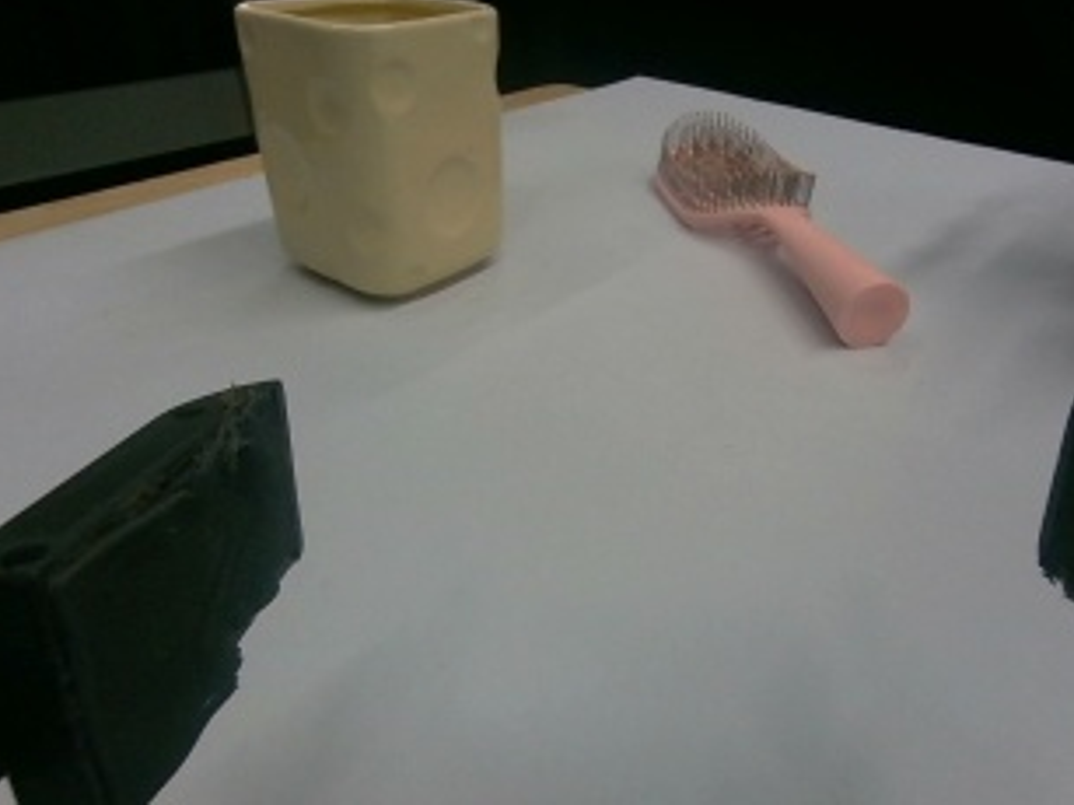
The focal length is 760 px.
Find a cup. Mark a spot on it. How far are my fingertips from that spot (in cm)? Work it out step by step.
Where the fingertips would meet: at (662, 436), depth ≈ 11.4 cm
Cup: at (372, 134), depth ≈ 28.1 cm
Ahead = object depth − fingertip depth = 28.1 − 11.4 = 16.7 cm
Right of the fingertips ≈ -9.3 cm
Down from the fingertips ≈ -10.1 cm
Straight-line distance = √(ahead² + right² + down²) = √(16.7² + (-9.3)² + (-10.1)²) = 21.6 cm
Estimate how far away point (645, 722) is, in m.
0.172
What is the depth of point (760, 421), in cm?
26.8
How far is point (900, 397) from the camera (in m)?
0.285
